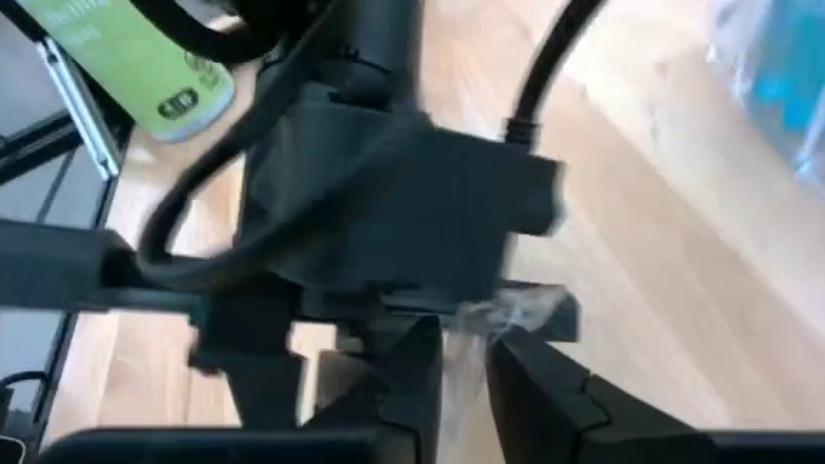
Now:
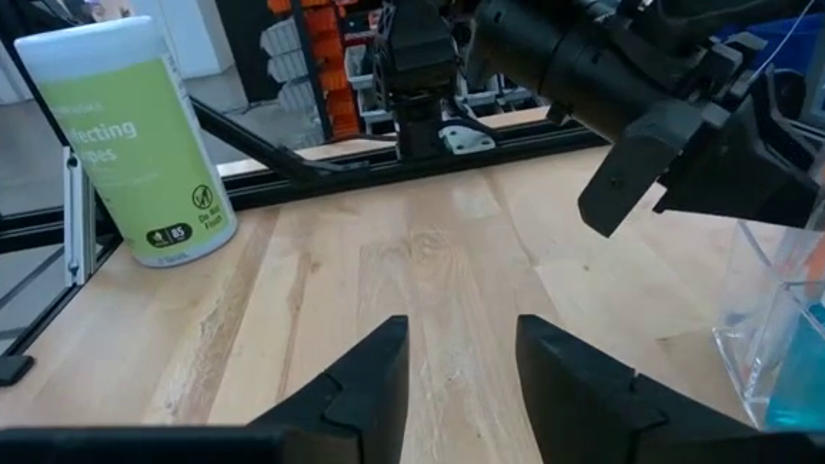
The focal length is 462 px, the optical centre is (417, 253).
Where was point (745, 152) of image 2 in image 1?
moved
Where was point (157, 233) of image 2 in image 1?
[167, 104]
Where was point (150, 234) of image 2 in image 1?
[161, 108]
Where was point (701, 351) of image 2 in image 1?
[696, 64]
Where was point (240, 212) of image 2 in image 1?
[232, 68]
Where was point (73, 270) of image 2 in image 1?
[104, 163]
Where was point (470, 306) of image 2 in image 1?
[480, 86]
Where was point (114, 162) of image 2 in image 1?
[99, 37]
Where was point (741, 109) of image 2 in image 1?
moved
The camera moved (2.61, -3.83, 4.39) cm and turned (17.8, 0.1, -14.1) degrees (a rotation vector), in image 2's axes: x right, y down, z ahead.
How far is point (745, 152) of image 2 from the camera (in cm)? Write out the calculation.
In image 1: it moved, so can't triangulate
Depth ~ 19.6 cm
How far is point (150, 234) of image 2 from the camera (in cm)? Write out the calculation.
In image 1: (161, 108)
Lens distortion: small
Without the rotation = (161, 108) rotated by (-17.8, -0.1, 14.1) degrees = (200, 201)
Parallax in x = 200 - 150 = 50 px
Pixels from centre = 200 - 417 = -217 px
Depth = (focal length * move right - pixels from centre * move ahead) / parallax = (462 * 2.61 - (-217) * 4.39) / 50 = (1205.82 - (-952.63)) / 50 = 2158.45 / 50 = 43.2 cm
